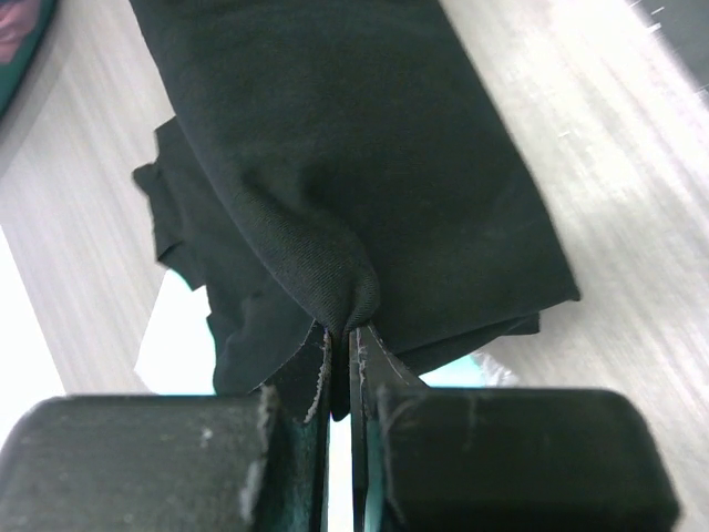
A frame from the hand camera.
Input: Is the spot at 137,186 farther from the camera than the spot at 504,366, or is it the other way around? Format: JSON
Output: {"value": "spot at 137,186"}
Input: Can you tell me whether the spot at 261,463 or the spot at 647,251 is closer to the camera? Format: JSON
Output: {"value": "spot at 261,463"}
Input: distance from camera to the spot at 125,135 (cm)? No need to be exact. Format: JSON
Output: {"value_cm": 44}
